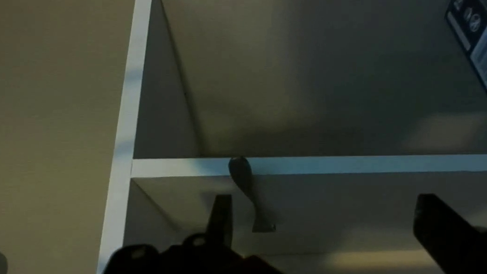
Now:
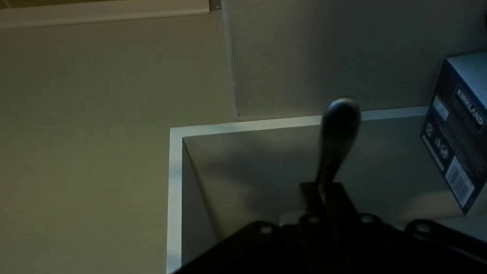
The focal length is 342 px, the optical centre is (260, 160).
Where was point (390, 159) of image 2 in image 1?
[402, 55]
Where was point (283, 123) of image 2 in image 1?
out of view
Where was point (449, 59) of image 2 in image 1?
out of view
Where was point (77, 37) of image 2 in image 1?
out of view
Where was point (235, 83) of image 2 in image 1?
out of view
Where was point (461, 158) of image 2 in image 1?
out of view
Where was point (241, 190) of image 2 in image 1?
[227, 82]
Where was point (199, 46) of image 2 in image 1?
out of view
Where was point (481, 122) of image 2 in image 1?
out of view
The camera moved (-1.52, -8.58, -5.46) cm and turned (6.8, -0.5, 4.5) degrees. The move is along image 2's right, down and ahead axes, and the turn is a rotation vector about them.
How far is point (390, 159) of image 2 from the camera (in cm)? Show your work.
In image 1: (402, 55)
Lens distortion: small
Without the rotation = (402, 55) rotated by (-6.8, 0.5, -4.5) degrees = (394, 87)
Shift in y = 87 - 159 = -72 px
Pixels from centre = 87 - 160 = -73 px
Depth = (focal length * move down - pixels from centre * move ahead) / shift = (342 * (-8.58) - (-73) * (-5.46)) / (-72) = (-2934.36 - 398.58) / (-72) = -3332.94 / (-72) = 46.3 cm
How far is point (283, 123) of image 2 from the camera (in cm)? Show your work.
In image 1: out of view, so can't triangulate
Depth ≈ 37.9 cm
